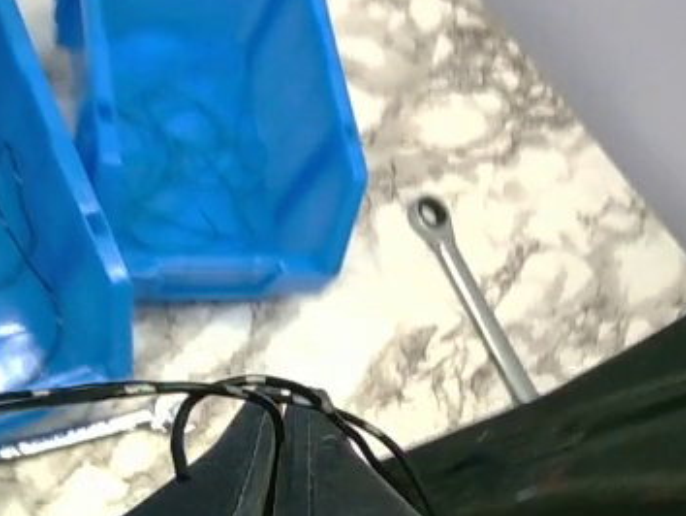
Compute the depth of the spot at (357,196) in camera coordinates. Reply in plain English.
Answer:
The camera is 450mm from the spot at (357,196).
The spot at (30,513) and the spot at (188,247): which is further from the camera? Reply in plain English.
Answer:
Probably the spot at (188,247).
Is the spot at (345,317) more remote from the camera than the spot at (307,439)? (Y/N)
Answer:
Y.
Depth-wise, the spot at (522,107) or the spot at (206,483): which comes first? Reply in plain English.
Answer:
The spot at (206,483), by the look of it.
